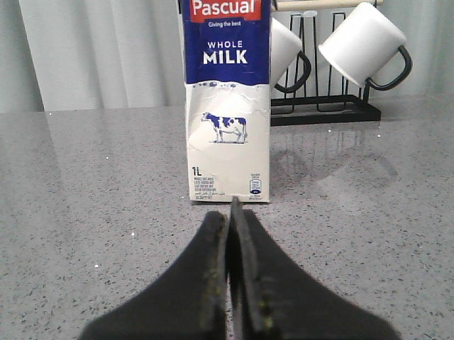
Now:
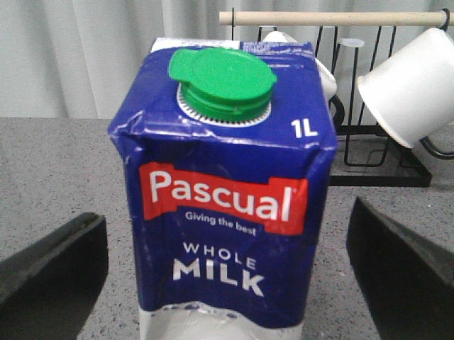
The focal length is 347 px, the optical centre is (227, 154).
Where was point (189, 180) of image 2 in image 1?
[210, 3]
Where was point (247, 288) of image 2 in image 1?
[239, 62]
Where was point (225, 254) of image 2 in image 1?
[228, 44]
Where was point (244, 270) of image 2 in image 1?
[237, 50]
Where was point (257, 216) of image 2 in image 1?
[240, 12]
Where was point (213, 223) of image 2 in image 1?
[221, 26]
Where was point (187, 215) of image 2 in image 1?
[209, 24]
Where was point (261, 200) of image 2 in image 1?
[241, 3]
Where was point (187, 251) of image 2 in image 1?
[210, 47]
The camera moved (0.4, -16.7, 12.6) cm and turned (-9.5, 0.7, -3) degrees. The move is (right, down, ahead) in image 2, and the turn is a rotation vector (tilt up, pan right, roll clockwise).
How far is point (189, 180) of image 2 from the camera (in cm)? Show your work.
In image 1: (210, 3)
Lens distortion: small
Without the rotation = (210, 3) rotated by (9.5, -0.7, 3) degrees = (214, -72)
Parallax in y = -72 − 180 = -252 px
Pixels from centre = -72 − 154 = -226 px
Depth = (focal length × move down − pixels from centre × move ahead) ÷ parallax = (347 × (-16.7) − (-226) × 12.6) ÷ (-252) = (-5794.9 − (-2847.6)) ÷ (-252) = -2947.3 ÷ (-252) = 11.7 cm
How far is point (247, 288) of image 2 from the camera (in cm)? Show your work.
In image 1: (239, 62)
Lens distortion: small
Without the rotation = (239, 62) rotated by (9.5, -0.7, 3) degrees = (242, -2)
Parallax in y = -2 − 288 = -290 px
Pixels from centre = -2 − 154 = -156 px
Depth = (focal length × move down − pixels from centre × move ahead) ÷ parallax = (347 × (-16.7) − (-156) × 12.6) ÷ (-290) = (-5794.9 − (-1965.6)) ÷ (-290) = -3829.3 ÷ (-290) = 13.2 cm
